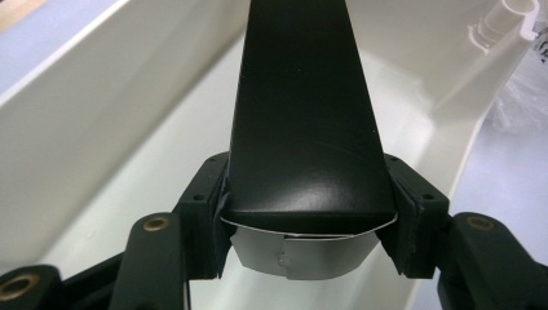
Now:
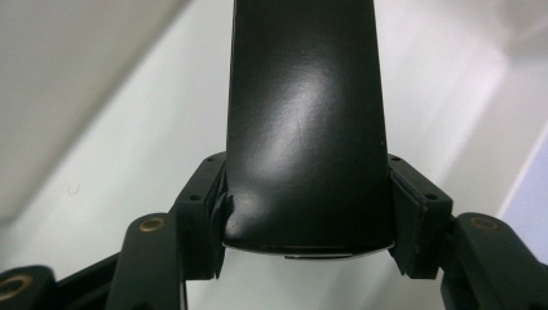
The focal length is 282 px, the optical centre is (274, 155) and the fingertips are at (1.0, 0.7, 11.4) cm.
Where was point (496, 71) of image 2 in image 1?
[426, 130]
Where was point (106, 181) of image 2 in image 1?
[118, 227]
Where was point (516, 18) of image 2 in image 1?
[433, 92]
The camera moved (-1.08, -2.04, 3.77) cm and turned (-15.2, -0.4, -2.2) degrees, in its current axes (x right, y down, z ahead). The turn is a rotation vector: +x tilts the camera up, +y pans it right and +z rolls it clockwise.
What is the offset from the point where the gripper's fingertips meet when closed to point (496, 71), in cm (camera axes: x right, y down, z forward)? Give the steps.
Same point in image 1: (426, 130)
Lens distortion: small
Without the rotation = (426, 130) rotated by (15.2, 0.4, 2.2) degrees = (440, 57)
Parallax in x = 440 - 496 = -56 px
Pixels from centre = 440 - 274 = 166 px
Depth = (focal length * move right - pixels from centre * move ahead) / parallax = (282 * (-1.08) - 166 * 3.77) / (-56) = (-304.56 - 625.82) / (-56) = -930.38 / (-56) = 16.6 cm
Right of the camera: about 13.3 cm
Down from the camera: about -5.0 cm
From the fingertips = (right, down, depth) - fingertips = (13.3, -5.0, 16.6) - (1.0, 0.7, 11.4) = (12.3, -5.7, 5.2) cm
Between the fingers? no
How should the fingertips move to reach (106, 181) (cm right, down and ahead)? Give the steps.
Same point in image 1: (118, 227)
Lens distortion: small
Without the rotation = (118, 227) rotated by (15.2, 0.4, 2.2) degrees = (124, 145)
Parallax in y = 145 - 181 = -36 px
Pixels from centre = 145 - 155 = -10 px
Depth = (focal length * move down - pixels from centre * move ahead) / parallax = (282 * (-2.04) - (-10) * 3.77) / (-36) = (-575.28 - (-37.7)) / (-36) = -537.58 / (-36) = 14.9 cm
Right of the camera = (x - centre x) * depth / focal length = (106 - 274) * 14.9 / 282 = -8.9 cm
Down from the camera = (y - centre y) * depth / focal length = (181 - 155) * 14.9 / 282 = 1.4 cm
From the fingertips = (right, down, depth) - fingertips = (-8.9, 1.4, 14.9) - (1.0, 0.7, 11.4) = (-9.9, 0.7, 3.5) cm
Between the fingers? no
